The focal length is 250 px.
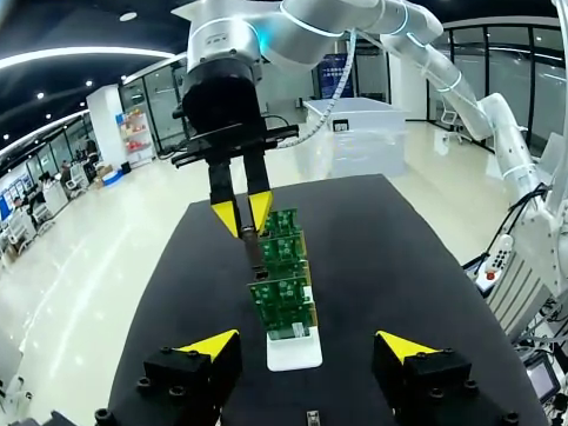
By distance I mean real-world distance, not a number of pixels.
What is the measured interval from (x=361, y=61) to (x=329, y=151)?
3787 millimetres

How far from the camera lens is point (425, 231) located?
516 millimetres

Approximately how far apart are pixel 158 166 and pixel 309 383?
5732 millimetres

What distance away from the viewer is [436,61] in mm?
496

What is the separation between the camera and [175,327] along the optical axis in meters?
0.396

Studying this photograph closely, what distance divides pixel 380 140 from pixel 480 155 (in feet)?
7.798

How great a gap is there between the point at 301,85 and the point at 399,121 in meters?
3.290

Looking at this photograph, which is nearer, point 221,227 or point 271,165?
point 221,227

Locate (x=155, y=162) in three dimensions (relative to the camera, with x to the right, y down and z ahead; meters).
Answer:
(-3.171, -1.295, 5.460)

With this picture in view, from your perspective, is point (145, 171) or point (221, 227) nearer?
point (221, 227)

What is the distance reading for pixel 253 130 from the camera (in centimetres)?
24.3

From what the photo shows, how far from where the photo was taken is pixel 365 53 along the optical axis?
4553 mm

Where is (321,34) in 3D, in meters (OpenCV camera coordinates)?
(0.040, -0.237, 0.262)

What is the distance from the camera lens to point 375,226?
0.565m

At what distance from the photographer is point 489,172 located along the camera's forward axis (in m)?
2.519

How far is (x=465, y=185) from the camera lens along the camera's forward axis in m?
2.274

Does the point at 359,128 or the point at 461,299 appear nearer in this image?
the point at 461,299
